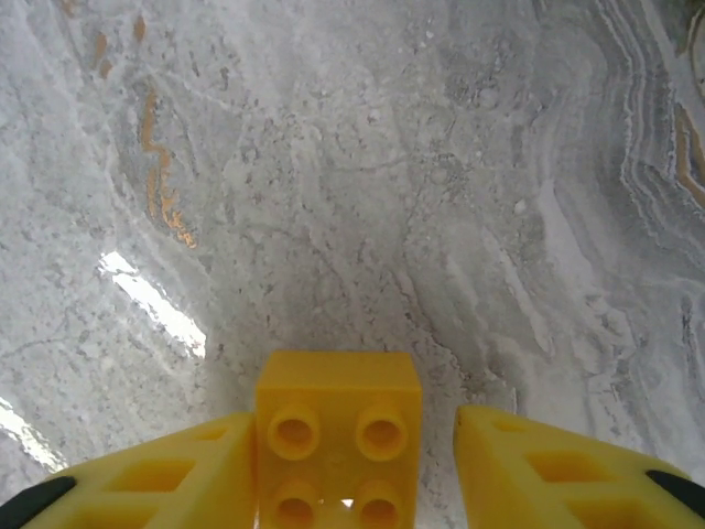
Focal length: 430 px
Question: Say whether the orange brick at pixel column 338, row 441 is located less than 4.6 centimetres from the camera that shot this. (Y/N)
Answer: N

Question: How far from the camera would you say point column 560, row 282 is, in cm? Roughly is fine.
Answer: 10 centimetres

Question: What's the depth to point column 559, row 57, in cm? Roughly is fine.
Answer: 9 centimetres

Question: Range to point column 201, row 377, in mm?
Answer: 100 millimetres

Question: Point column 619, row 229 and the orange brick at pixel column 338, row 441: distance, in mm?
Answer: 76 millimetres

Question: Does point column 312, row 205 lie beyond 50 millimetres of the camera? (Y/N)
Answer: Y

